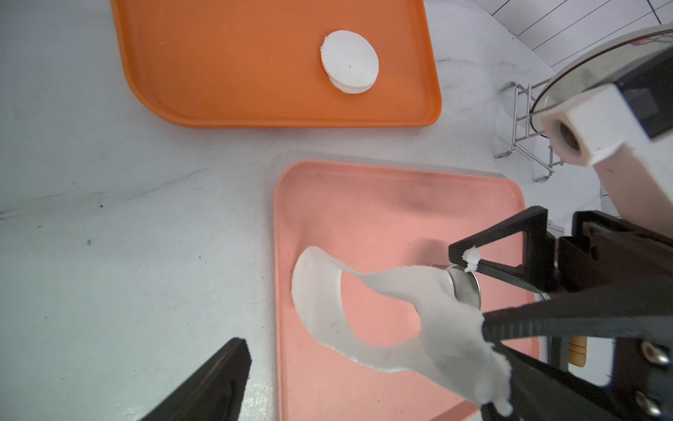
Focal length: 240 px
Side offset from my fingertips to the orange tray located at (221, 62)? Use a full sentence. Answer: Laterally, the orange tray located at (221, 62) lies away from the gripper tips by 10.2 centimeters to the left.
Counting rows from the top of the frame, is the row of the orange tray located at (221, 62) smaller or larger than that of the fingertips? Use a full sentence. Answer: The row number is smaller for the orange tray located at (221, 62).
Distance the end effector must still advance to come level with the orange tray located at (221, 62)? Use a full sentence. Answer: The forward offset of the orange tray located at (221, 62) from the gripper's fingertips along the gripper's axis is 16.4 centimeters.
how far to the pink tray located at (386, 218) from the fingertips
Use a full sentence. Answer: The gap from the gripper tips to the pink tray located at (386, 218) is around 17.7 centimeters.
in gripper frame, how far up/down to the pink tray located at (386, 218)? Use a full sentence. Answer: The TCP, moving up or down in the end effector's frame to center on the pink tray located at (386, 218), needs to go 3.7 centimeters down.
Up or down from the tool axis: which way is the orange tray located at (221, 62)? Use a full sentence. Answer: In the gripper frame, pointing straight at the orange tray located at (221, 62) requires the gripper to move up.
